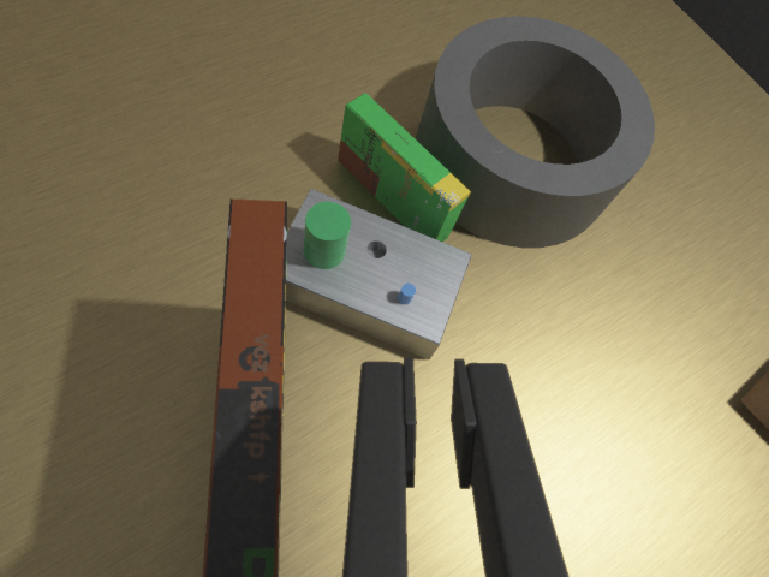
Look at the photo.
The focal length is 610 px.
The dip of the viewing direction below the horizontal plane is 63°.
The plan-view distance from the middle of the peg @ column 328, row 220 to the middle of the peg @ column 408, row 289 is 4.1 centimetres.
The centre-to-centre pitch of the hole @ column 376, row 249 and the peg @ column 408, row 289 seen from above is 2.6 centimetres.
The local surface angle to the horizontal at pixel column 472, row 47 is 0°.
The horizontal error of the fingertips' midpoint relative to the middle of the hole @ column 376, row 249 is 9.3 centimetres.
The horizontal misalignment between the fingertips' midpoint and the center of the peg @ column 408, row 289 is 7.1 centimetres.
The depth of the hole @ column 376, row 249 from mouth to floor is 0.8 centimetres.
